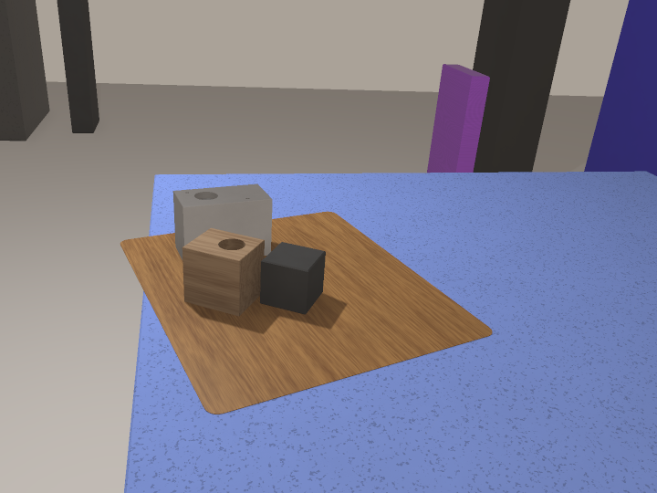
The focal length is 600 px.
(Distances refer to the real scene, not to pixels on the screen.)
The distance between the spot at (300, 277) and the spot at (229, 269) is 7.2 cm.
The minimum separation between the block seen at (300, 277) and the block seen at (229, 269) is 0.8 cm.
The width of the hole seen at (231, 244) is 2.8 cm.
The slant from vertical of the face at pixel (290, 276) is 0 degrees.
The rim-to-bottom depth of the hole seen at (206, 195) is 0.8 cm.
